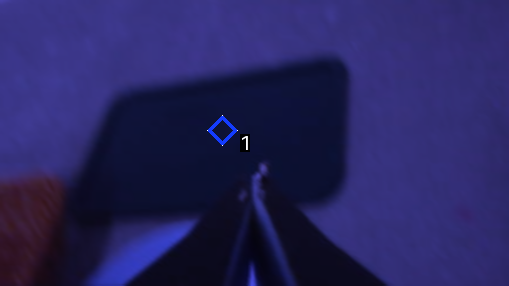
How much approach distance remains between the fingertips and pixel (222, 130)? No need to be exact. 34 cm.
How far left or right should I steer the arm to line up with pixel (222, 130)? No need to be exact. Left 3 cm.
